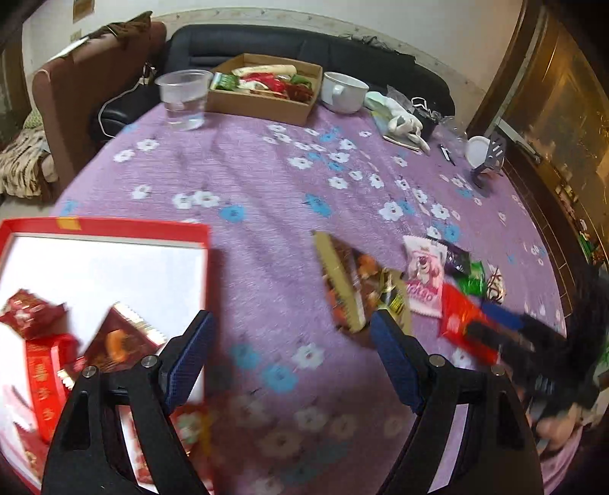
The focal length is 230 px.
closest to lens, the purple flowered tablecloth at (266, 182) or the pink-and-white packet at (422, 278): the pink-and-white packet
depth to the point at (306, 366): 14.4 centimeters
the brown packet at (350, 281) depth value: 13.9 centimeters
